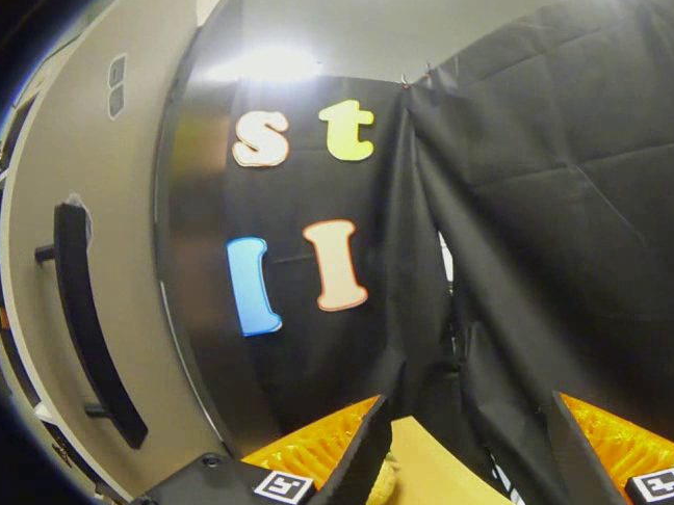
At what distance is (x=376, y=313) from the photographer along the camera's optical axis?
1104 mm

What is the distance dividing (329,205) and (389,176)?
0.274 meters

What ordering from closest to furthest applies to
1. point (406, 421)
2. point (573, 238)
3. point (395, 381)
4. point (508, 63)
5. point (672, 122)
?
point (672, 122) → point (573, 238) → point (508, 63) → point (406, 421) → point (395, 381)

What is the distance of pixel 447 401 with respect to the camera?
0.960 metres

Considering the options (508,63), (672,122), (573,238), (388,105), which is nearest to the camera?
(672,122)

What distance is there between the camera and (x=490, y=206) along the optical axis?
31.16 inches

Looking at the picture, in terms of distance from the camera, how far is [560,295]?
0.609 metres

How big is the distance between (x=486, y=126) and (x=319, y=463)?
94.6 cm

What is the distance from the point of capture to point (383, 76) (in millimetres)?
1266

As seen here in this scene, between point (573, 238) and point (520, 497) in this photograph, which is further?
point (520, 497)

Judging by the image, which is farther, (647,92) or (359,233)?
(359,233)

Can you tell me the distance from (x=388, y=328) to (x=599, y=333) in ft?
2.332

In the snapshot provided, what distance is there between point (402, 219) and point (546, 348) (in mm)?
684

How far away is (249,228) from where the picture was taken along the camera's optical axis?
3.141 ft

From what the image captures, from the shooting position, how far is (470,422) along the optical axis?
892 mm

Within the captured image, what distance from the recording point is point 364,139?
1.170 metres

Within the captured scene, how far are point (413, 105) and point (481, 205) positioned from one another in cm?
64.1

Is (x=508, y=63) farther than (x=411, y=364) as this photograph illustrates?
No

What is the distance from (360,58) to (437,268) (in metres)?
1.134

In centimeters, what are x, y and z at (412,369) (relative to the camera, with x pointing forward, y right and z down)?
(103.9, 23.3, 45.1)

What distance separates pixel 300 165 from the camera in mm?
1052

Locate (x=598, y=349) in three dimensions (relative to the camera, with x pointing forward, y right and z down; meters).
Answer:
(0.512, 0.538, 0.246)

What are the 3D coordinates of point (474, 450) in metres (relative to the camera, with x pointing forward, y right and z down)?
(0.866, 0.394, 0.770)
